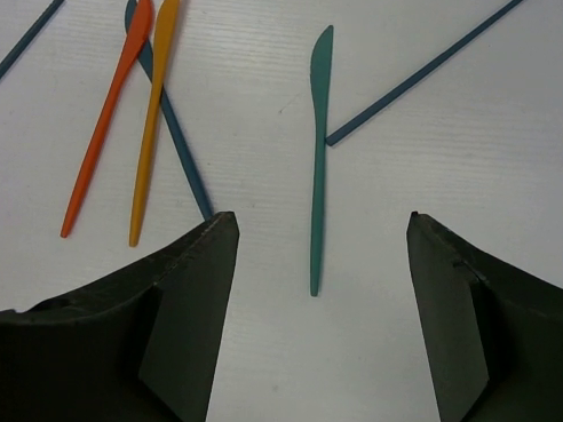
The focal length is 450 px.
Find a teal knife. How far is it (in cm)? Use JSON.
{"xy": [325, 46], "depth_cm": 31.7}
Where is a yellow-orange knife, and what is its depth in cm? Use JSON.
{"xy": [169, 7], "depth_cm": 31.7}
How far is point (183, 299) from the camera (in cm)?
9.7
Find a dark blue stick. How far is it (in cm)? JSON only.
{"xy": [421, 74], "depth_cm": 31.2}
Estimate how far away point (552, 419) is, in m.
0.062
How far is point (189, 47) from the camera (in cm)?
32.3
